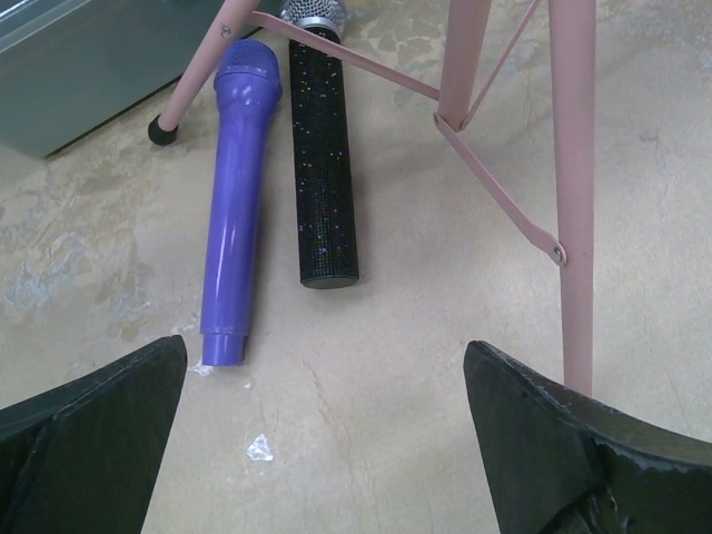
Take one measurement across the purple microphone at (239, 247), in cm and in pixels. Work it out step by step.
Physical size: about 23.1 cm
Endpoints: (233, 364), (250, 40)
Apparent size = sqrt((250 - 233)^2 + (364 - 40)^2) = 324 px
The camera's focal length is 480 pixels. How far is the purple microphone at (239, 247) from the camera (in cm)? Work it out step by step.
Distance from the camera = focal length * physical size / apparent size = 480 * 23.1 / 324 = 34.2 cm
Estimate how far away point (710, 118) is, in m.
0.338
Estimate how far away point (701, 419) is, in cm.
28.9
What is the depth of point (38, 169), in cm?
38.8
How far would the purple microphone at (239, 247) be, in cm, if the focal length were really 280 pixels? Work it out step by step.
Distance from the camera = focal length * physical size / apparent size = 280 * 23.1 / 324 = 20.0 cm
